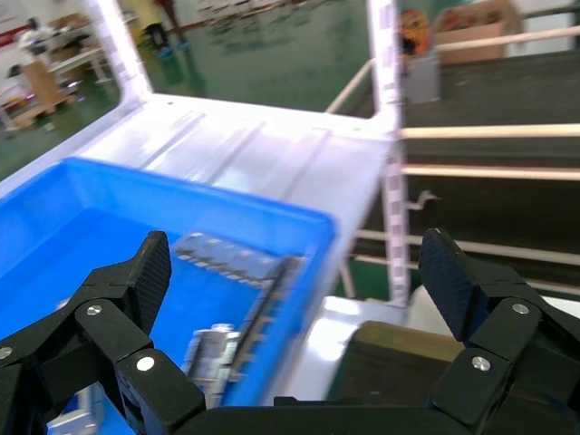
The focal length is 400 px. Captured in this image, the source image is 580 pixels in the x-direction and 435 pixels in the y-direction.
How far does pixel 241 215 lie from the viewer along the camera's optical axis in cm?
39.7

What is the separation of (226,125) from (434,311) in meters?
0.483

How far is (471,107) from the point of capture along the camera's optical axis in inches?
49.60

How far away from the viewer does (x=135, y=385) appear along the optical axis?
0.078 metres

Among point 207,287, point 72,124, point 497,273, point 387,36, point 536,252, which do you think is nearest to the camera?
point 497,273

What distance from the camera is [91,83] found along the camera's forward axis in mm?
4642

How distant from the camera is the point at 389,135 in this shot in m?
0.580

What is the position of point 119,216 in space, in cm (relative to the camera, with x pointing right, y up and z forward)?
(-21.7, 0.2, 48.9)

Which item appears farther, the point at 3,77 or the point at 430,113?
the point at 3,77

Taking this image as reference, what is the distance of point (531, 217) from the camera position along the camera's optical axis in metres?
1.379

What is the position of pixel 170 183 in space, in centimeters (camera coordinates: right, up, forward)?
(-12.8, 3.6, 41.7)

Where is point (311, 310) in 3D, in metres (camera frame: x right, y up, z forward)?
(0.017, -0.074, 0.315)

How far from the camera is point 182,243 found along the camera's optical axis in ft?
1.379

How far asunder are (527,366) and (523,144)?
105.9 cm

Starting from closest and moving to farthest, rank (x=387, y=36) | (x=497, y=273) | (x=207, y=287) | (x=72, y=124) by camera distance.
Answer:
(x=497, y=273) → (x=207, y=287) → (x=387, y=36) → (x=72, y=124)

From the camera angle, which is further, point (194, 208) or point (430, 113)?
point (430, 113)

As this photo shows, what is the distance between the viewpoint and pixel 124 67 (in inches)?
28.76

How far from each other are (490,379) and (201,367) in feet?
0.901

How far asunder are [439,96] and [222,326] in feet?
4.213

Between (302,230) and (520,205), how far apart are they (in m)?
1.332

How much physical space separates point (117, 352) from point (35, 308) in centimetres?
38.0

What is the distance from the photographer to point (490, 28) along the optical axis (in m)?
1.635
